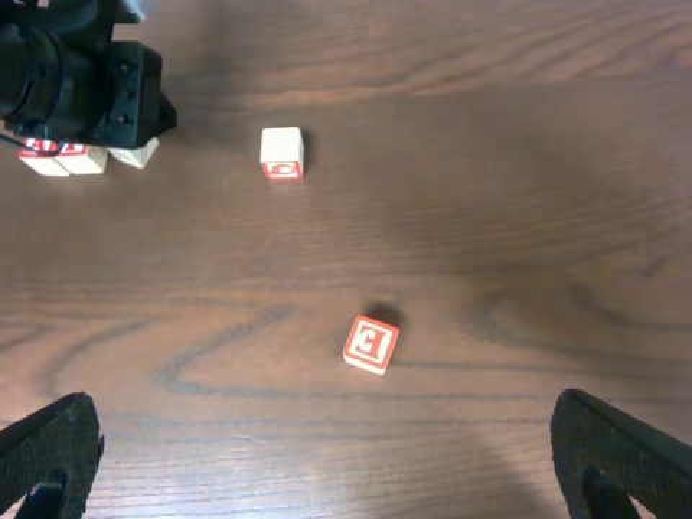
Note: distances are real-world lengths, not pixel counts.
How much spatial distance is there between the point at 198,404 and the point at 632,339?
31.1cm

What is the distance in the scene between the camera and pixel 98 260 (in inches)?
14.70

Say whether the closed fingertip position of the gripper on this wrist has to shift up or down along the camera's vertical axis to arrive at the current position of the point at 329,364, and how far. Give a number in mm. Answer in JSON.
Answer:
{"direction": "down", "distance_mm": 41}

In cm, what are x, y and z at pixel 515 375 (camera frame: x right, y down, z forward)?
(11.7, 8.1, 33.3)

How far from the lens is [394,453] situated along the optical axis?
0.319m

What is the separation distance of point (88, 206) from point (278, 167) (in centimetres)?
17.1

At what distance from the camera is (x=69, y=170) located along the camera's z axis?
1.289ft

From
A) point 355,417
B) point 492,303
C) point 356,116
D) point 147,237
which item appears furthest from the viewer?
point 356,116

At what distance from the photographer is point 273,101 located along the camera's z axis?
0.416m

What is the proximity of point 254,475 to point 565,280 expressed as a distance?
0.863 feet

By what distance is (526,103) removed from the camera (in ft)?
1.324

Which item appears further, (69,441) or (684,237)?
(684,237)

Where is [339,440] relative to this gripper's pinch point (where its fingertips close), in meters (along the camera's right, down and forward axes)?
(0.001, 0.090, 0.228)

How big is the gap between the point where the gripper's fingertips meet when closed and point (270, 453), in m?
0.253

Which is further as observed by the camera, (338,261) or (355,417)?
(338,261)

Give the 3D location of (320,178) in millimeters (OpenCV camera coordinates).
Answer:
(-21, -68, 389)

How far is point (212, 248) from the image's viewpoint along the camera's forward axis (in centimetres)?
37.3

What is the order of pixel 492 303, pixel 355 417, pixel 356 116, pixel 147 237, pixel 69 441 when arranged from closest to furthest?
pixel 69 441, pixel 355 417, pixel 492 303, pixel 147 237, pixel 356 116

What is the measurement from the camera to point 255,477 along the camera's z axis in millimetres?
317

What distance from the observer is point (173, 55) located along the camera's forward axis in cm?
43.9

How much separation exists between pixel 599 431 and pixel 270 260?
306mm

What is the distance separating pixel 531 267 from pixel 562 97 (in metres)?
0.157

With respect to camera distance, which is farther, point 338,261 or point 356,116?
point 356,116

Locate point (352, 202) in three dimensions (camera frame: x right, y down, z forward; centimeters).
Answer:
(0.5, -4.6, 38.0)

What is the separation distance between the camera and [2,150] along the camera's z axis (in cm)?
41.2

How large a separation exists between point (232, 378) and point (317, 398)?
64 millimetres

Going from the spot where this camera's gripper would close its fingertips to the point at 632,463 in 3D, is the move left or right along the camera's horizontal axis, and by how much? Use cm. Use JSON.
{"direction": "right", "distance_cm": 4.8}
